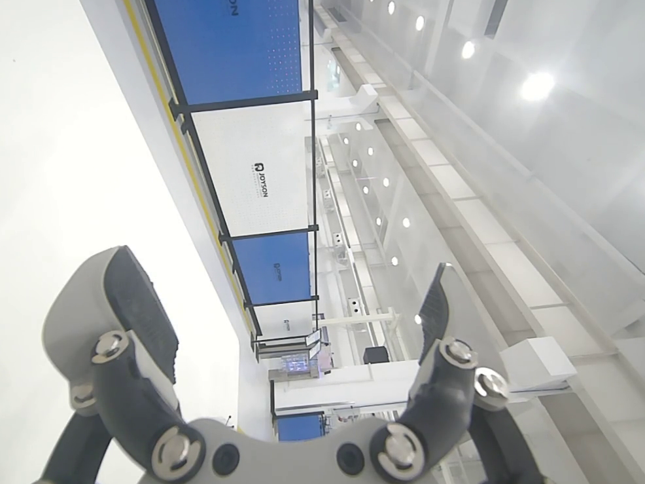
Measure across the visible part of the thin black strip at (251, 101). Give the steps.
Physical span ≈ 105.3 cm
Edges: (177, 110), (317, 94)
Apparent span = √((317 - 177)² + (110 - 94)²) = 141 px
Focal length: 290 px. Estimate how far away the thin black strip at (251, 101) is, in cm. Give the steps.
Distance from the camera = focal length · physical span / apparent span = 290 · 105.3 / 141 = 216.6 cm
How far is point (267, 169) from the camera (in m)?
2.510
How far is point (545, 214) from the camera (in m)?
3.200
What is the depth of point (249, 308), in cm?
373.4
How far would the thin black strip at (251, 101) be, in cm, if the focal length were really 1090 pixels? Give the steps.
Distance from the camera = focal length · physical span / apparent span = 1090 · 105.3 / 141 = 814.0 cm
